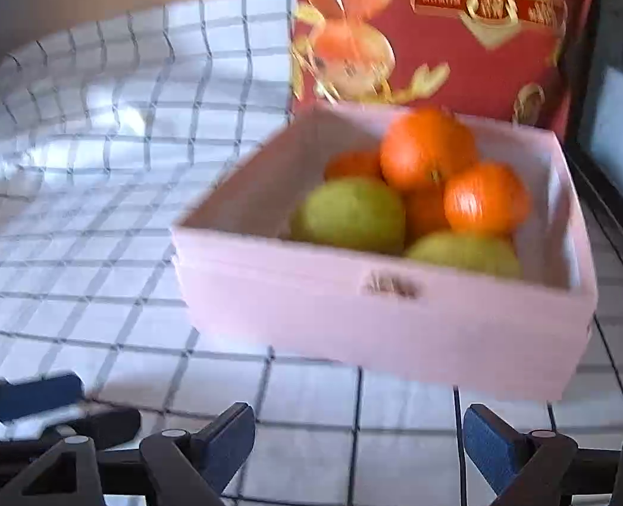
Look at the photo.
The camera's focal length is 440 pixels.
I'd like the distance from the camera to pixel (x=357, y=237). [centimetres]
24.1 cm
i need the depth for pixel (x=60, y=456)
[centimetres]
7.3 cm
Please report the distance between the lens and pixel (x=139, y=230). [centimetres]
34.2 cm
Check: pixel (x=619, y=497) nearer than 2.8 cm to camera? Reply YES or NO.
NO
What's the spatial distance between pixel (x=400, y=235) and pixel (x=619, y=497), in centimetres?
20.7 cm
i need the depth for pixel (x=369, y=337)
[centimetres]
19.9 cm
